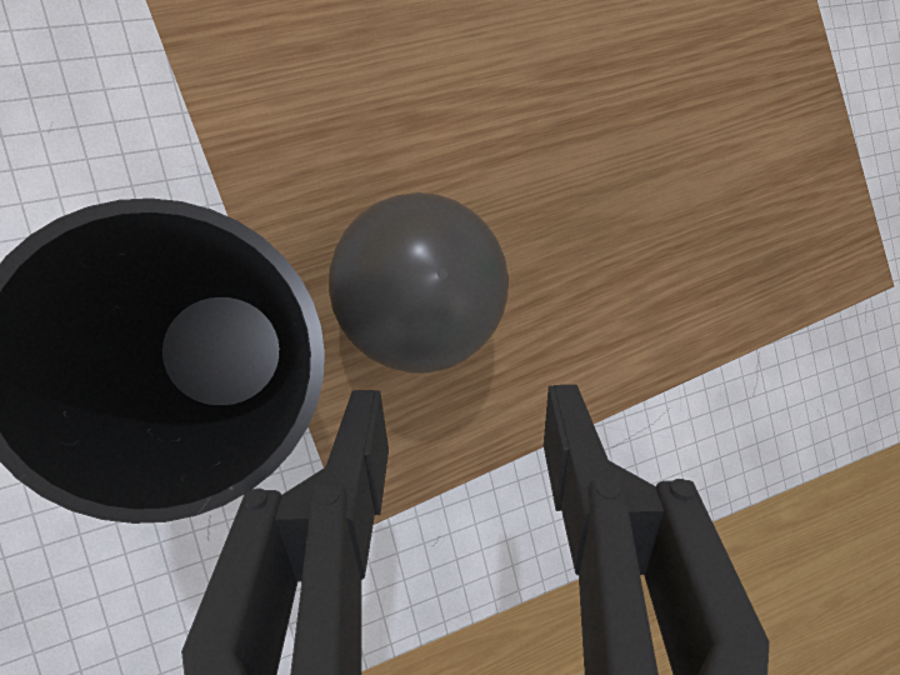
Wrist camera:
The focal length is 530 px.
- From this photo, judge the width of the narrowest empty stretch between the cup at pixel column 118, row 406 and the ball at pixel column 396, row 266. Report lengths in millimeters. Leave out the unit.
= 15
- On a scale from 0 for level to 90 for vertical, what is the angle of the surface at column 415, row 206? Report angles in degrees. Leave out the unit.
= 48
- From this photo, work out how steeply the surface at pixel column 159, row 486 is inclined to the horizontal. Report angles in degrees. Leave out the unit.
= 84
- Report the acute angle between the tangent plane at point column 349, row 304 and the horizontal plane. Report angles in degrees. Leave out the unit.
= 62
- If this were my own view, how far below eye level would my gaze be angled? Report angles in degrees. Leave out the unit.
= 74
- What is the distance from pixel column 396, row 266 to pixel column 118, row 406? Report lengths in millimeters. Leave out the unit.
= 91
